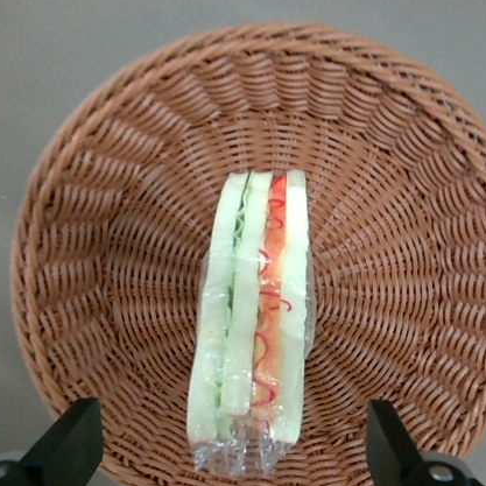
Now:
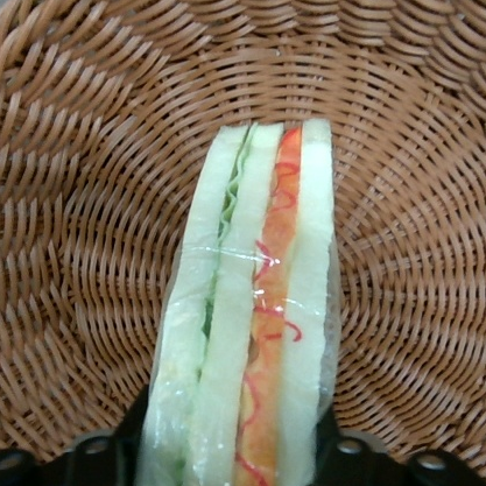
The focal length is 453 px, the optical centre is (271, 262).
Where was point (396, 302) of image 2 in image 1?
[350, 297]
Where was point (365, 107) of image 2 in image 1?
[326, 161]
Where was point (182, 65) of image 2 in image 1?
[199, 130]
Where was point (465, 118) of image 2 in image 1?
[395, 168]
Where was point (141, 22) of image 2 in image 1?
[175, 104]
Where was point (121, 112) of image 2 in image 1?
[154, 161]
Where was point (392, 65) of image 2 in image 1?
[344, 132]
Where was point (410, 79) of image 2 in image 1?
[357, 142]
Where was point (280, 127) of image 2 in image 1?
[270, 174]
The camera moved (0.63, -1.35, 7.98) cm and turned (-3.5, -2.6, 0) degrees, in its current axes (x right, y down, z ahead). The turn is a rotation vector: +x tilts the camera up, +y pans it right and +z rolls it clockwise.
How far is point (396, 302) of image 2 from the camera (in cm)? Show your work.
In image 1: (350, 297)
Lens distortion: small
Without the rotation = (350, 297) rotated by (3.5, 2.6, 0) degrees = (371, 269)
Parallax in y = 269 - 302 = -33 px
Pixels from centre = 269 - 262 = 7 px
Depth = (focal length * move down - pixels from centre * move ahead) / parallax = (453 * (-1.35) - 7 * 7.98) / (-33) = (-611.55 - 55.86) / (-33) = -667.41 / (-33) = 20.2 cm
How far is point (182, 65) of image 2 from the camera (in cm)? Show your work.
In image 1: (199, 130)
Lens distortion: small
Without the rotation = (199, 130) rotated by (3.5, 2.6, 0) degrees = (219, 100)
Parallax in x = 219 - 182 = 37 px
Pixels from centre = 219 - 271 = -52 px
Depth = (focal length * move right - pixels from centre * move ahead) / parallax = (453 * 0.63 - (-52) * 7.98) / 37 = (285.39 - (-414.96)) / 37 = 700.35 / 37 = 18.9 cm
